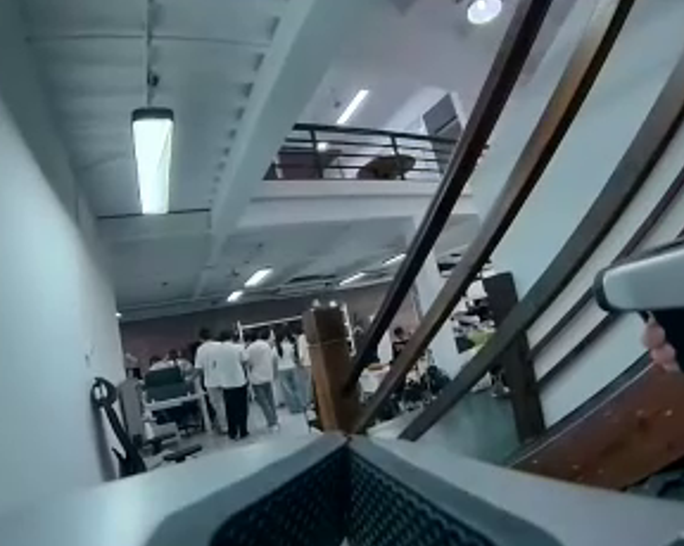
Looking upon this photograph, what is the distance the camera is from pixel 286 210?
3.84m

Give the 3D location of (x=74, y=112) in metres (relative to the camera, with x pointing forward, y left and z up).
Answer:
(1.617, 1.490, 0.888)

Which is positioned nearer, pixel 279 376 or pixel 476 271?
pixel 476 271

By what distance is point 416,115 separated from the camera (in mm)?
5729

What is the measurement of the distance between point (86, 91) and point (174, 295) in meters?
4.24

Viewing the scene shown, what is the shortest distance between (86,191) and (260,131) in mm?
1678

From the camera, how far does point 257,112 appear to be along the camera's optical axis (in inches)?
72.08

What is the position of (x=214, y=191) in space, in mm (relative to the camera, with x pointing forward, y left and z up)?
(3159, 1176, 757)

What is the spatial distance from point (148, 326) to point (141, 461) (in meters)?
4.30

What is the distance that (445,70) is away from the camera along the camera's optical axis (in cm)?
479.7

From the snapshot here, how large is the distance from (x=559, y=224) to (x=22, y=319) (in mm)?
2779

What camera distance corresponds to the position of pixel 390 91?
16.110 ft

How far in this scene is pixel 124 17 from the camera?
115.8 cm

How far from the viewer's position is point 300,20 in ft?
4.09

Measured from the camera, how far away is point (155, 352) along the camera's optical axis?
555.8 cm

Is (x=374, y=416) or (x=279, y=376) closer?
(x=374, y=416)

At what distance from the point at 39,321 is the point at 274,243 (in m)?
3.55

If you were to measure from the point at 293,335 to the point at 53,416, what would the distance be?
4566 mm

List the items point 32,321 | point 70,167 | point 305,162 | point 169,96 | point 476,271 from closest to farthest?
point 476,271
point 32,321
point 169,96
point 70,167
point 305,162

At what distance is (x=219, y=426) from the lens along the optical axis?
549.2 cm

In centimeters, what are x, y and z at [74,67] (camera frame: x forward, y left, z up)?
(131.8, 126.9, 97.0)

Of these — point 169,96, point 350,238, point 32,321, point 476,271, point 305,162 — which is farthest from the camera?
point 350,238

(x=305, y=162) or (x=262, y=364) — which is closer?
(x=305, y=162)
